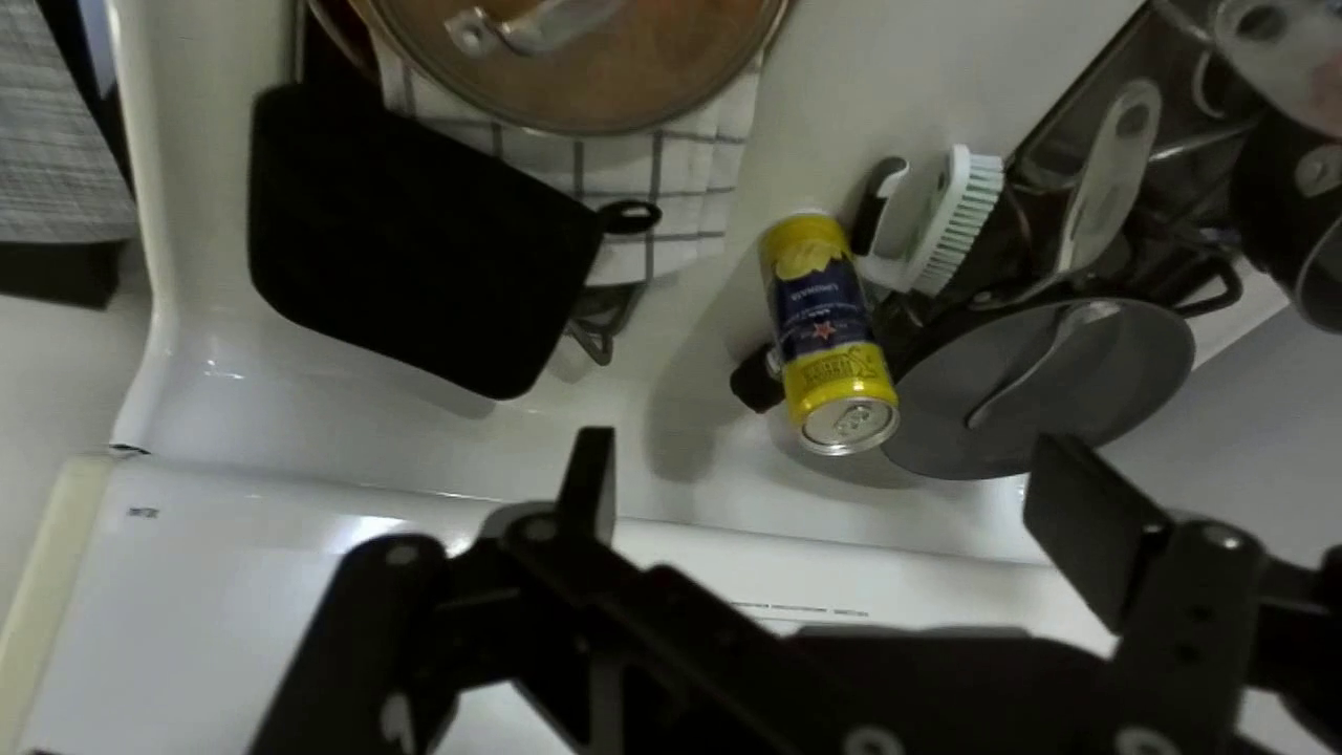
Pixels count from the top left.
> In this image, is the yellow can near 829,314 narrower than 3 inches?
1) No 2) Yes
2
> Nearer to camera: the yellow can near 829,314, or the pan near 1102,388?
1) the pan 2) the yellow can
2
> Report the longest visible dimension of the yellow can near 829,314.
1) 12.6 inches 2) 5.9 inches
2
